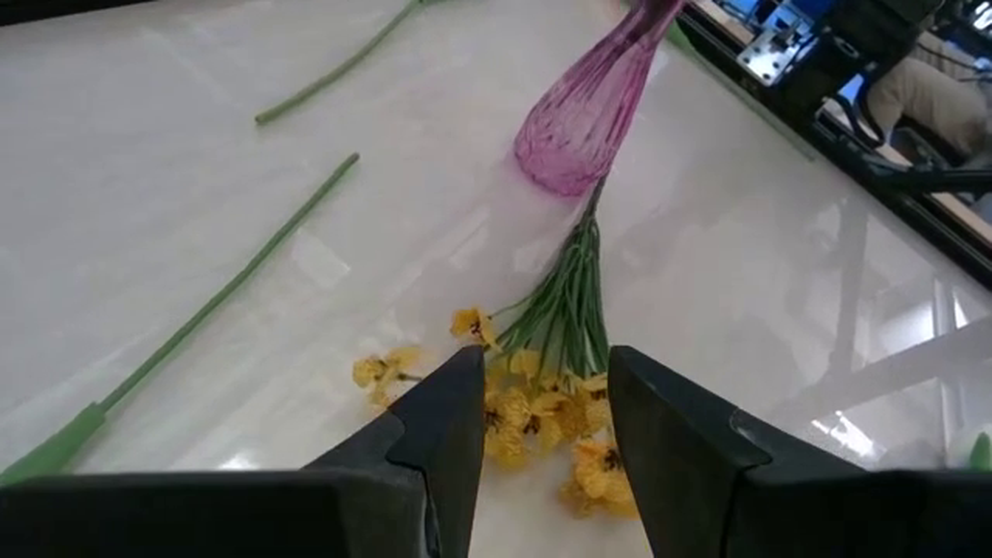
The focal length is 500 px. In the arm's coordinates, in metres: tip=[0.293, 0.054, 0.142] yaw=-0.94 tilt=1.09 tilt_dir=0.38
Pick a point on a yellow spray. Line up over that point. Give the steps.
Yellow spray: pixel (543, 419)
Going straight down, the gripper lands at: (387, 520)
Offset right in the picture ≈ 0.056 m
Offset up in the picture ≈ 0.041 m
Picture right, in the arm's axes = (cos(yaw), sin(yaw)) = (cos(-0.94), sin(-0.94)) = (0.590, -0.808)
Picture up, in the arm's axes = (-sin(yaw), cos(yaw)) = (0.808, 0.590)
Move = offset right · picture right + offset up · picture up = 0.056 · (0.590, -0.808) + 0.041 · (0.808, 0.590) = (0.066, -0.021) m
New position = tip + move = (0.293, 0.054) + (0.066, -0.021) = (0.359, 0.033) m
Distance to move = √(0.066² + (-0.021)²) = 0.069 m
Already lined up (within 0.02 m)? 0.069 ≥ 0.02, so no
